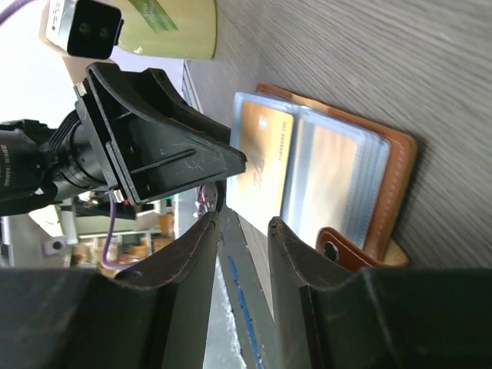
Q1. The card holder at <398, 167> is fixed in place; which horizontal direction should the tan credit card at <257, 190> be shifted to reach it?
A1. right

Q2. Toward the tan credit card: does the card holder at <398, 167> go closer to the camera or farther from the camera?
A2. farther

